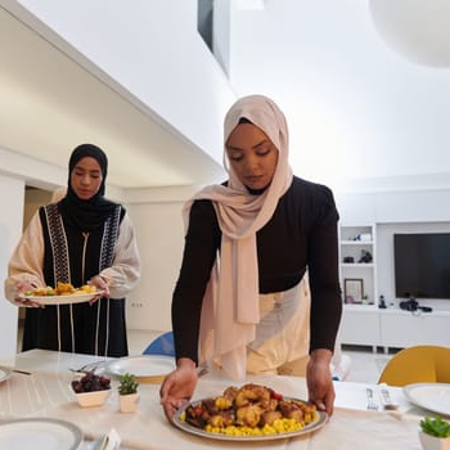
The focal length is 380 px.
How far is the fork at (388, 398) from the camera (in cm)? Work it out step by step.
Edge pixels: (381, 387), (395, 411)
True size: about 6.0 cm
Apparent size = sqrt((395 - 381)^2 + (411 - 387)^2) = 28 px
Distance from the camera = focal length * true size / apparent size = 380 * 6.0 / 28 = 81.4 cm
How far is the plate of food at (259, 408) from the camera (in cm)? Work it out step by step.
Edge pixels: (172, 416), (328, 416)
True size: about 27.2 cm
Apparent size = 328 - 172 = 156 px
Distance from the camera = focal length * true size / apparent size = 380 * 27.2 / 156 = 66.3 cm
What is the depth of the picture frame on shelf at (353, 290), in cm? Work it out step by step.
Edge pixels: (353, 278), (353, 303)
True size: about 33.6 cm
Apparent size = 303 - 278 = 25 px
Distance from the camera = focal length * true size / apparent size = 380 * 33.6 / 25 = 510.7 cm
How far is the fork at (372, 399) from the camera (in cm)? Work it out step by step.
Edge pixels: (370, 387), (371, 410)
True size: about 5.0 cm
Apparent size = sqrt((371 - 370)^2 + (410 - 387)^2) = 23 px
Distance from the camera = focal length * true size / apparent size = 380 * 5.0 / 23 = 82.6 cm
